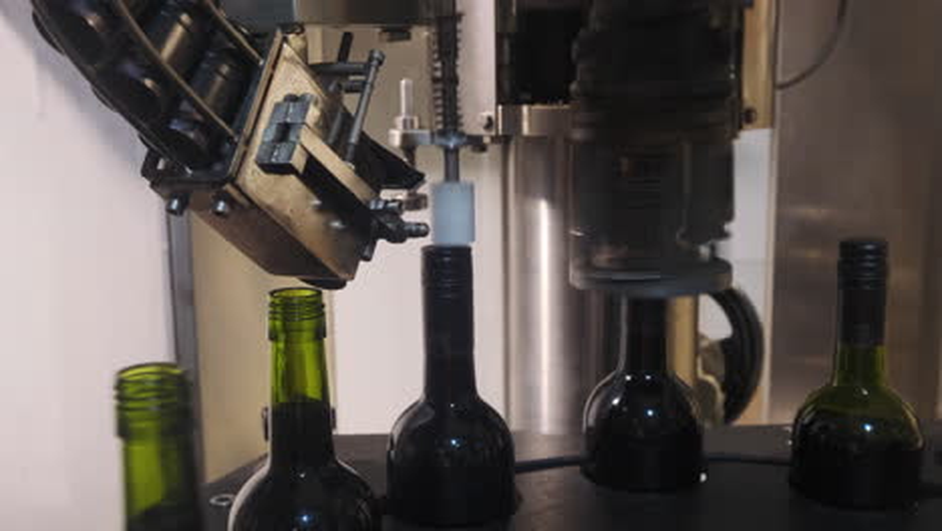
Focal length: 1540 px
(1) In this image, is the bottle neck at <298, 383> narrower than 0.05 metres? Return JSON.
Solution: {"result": true}
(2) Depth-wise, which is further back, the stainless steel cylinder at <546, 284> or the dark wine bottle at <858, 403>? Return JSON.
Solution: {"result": "stainless steel cylinder"}
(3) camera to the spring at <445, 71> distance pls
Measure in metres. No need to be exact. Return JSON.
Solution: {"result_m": 0.89}
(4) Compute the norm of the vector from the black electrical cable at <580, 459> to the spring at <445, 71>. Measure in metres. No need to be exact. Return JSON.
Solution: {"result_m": 0.26}
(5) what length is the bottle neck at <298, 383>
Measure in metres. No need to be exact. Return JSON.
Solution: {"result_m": 0.09}
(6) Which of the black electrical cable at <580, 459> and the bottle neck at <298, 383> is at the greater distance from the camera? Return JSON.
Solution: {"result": "black electrical cable"}
